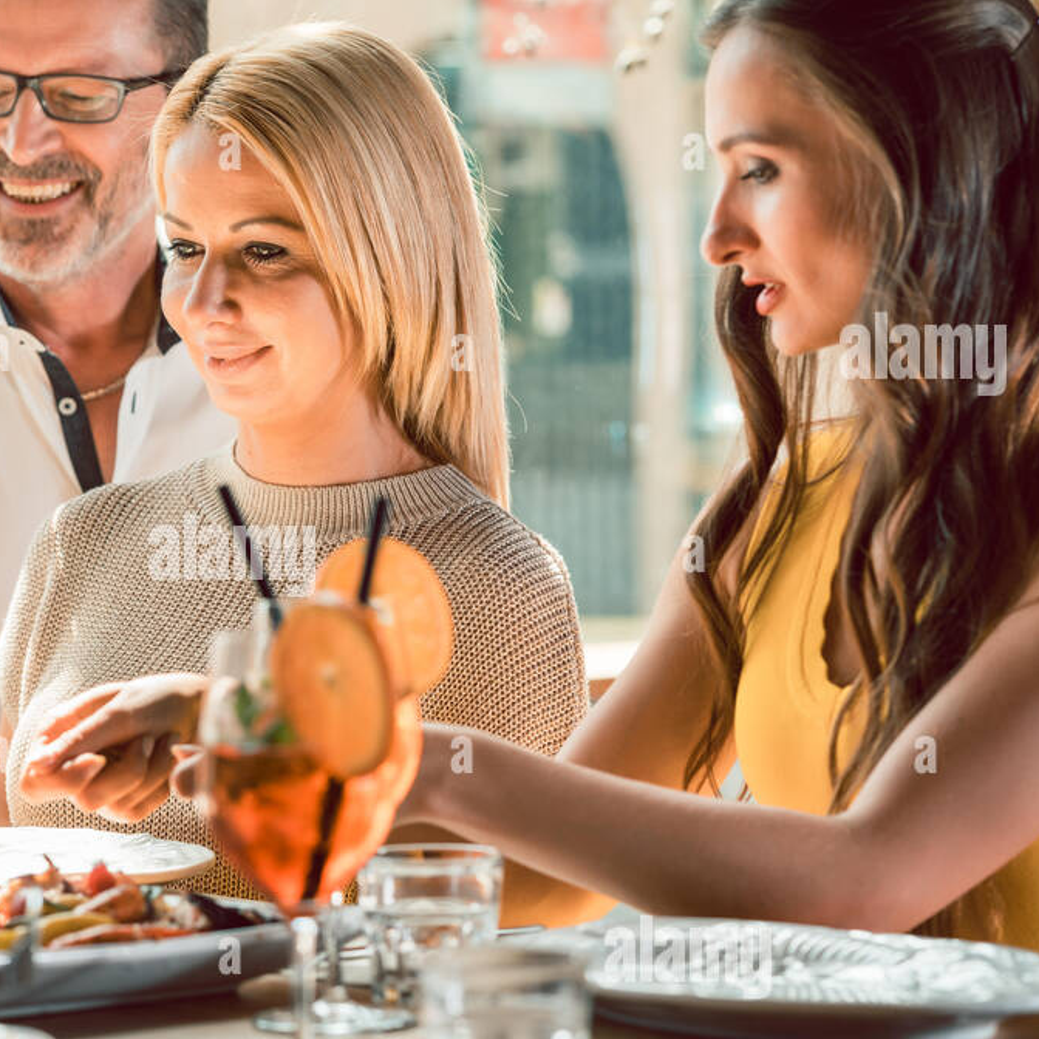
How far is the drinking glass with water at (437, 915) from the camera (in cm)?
127.6
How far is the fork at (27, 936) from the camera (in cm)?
124.5
